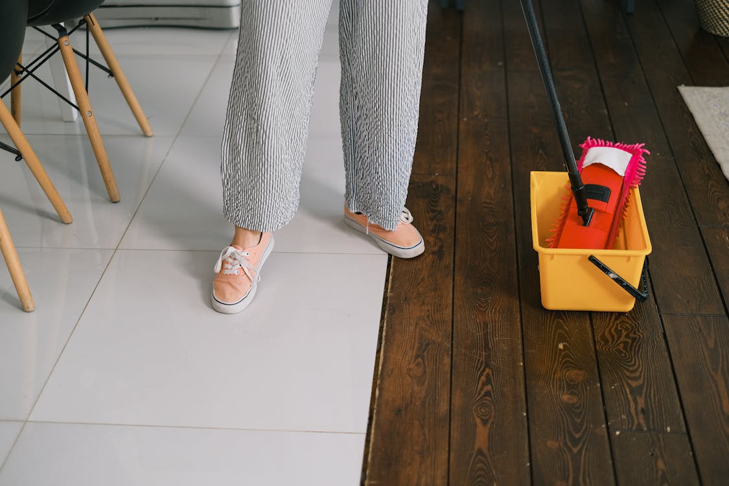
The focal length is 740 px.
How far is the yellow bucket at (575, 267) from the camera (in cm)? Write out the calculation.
Edge pixels: (562, 171), (562, 310)
Physical size ≈ 25.0 cm
Size in pixels = 310 - 171 = 139 px
Depth = focal length * physical size / size in pixels = 740 * 25.0 / 139 = 133.1 cm
